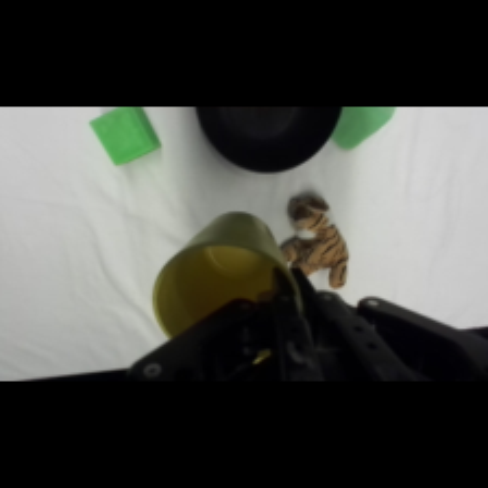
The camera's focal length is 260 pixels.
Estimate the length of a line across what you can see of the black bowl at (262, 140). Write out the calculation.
True size ≈ 14.4 cm
Edge pixels: (210, 139), (325, 139)
Size in pixels = 325 − 210 = 115 px
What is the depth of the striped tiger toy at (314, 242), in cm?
38.8
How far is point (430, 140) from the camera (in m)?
0.400
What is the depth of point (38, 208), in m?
0.389
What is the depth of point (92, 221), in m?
0.403
